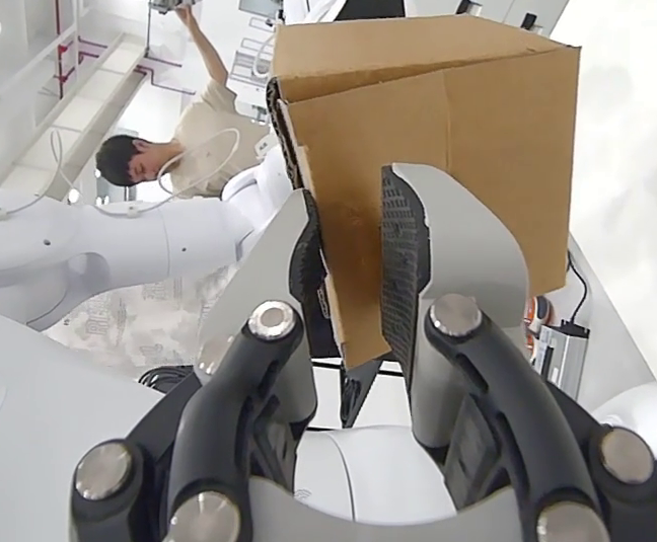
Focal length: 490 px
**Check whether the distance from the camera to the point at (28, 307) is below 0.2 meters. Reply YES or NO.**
NO.

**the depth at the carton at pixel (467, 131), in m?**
About 0.140 meters.

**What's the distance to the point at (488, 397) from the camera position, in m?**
Looks like 0.076 meters.

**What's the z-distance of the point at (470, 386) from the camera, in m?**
The camera is 0.080 meters from the point at (470, 386).

